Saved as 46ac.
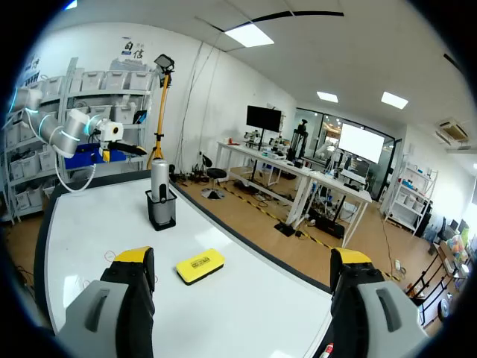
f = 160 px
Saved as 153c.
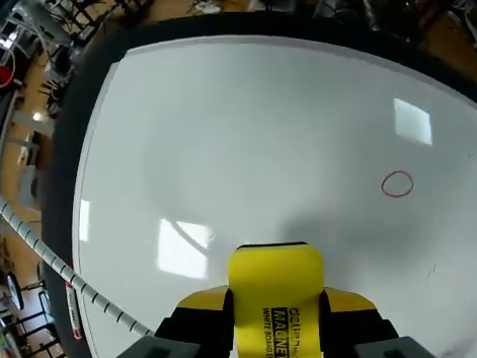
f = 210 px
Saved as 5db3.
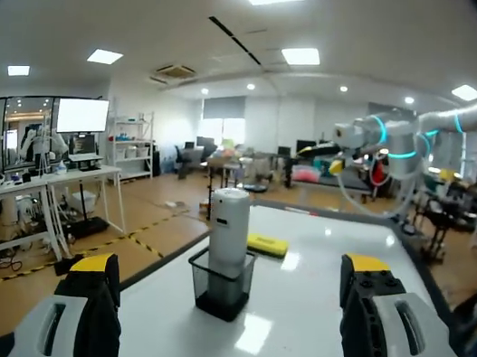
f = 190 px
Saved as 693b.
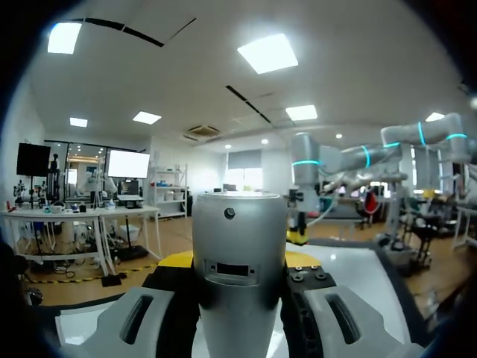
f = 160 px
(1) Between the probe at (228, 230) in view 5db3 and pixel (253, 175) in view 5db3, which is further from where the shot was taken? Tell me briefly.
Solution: Pixel (253, 175) in view 5db3.
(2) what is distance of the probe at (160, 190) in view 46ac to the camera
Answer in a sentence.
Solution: It's 0.37 metres away.
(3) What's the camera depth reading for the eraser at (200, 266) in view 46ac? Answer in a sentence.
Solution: Its depth is about 0.30 metres.
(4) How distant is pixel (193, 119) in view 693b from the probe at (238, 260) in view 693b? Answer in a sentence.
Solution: It's about 3.93 metres.
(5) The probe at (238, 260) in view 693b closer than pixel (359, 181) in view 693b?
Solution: yes
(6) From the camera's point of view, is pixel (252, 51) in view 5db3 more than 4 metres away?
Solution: no
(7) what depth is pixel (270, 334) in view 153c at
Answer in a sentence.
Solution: The depth is 0.08 metres.
